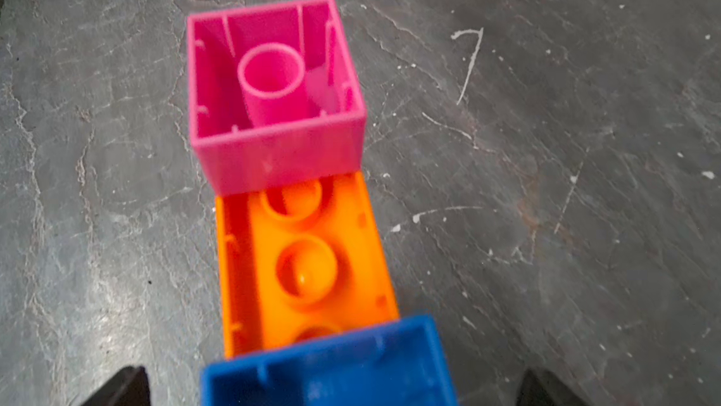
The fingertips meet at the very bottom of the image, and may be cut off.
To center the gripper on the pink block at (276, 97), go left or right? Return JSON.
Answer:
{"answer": "left"}
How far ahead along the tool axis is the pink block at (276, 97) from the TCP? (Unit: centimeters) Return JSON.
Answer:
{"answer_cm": 1.6}
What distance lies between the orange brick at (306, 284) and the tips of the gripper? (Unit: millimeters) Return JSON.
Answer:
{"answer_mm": 26}
